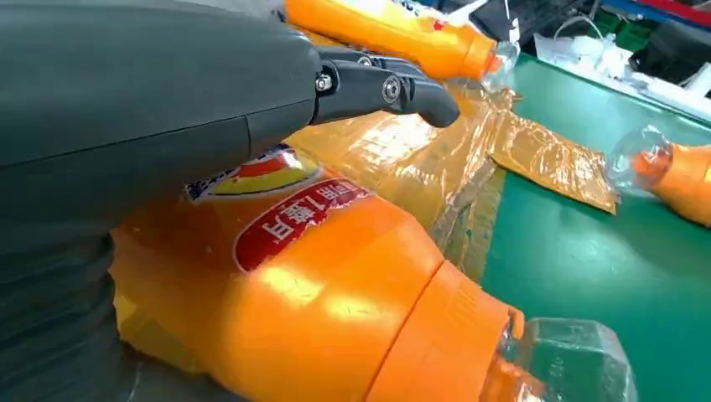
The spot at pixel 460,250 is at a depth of twenty centimetres.
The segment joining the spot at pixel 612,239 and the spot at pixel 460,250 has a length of twelve centimetres.
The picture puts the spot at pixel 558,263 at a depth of twenty-one centimetres.
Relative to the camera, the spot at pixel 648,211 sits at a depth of twenty-six centimetres.
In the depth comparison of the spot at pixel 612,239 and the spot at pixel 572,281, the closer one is the spot at pixel 572,281.
